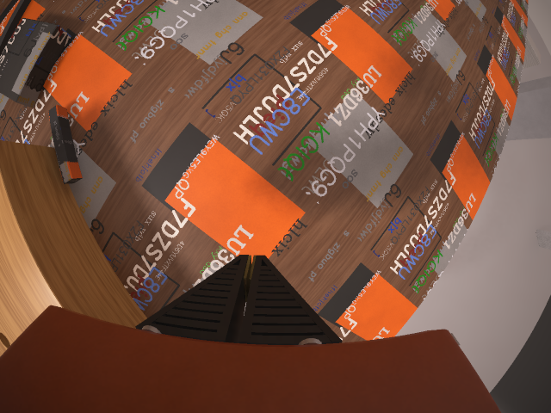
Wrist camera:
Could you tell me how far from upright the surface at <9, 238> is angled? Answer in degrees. 90
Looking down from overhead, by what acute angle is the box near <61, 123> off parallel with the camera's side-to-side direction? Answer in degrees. 70
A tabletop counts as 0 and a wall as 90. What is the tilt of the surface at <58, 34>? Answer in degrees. 89
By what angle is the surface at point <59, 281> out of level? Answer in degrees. 90
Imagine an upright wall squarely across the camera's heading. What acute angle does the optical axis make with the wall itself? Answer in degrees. 11
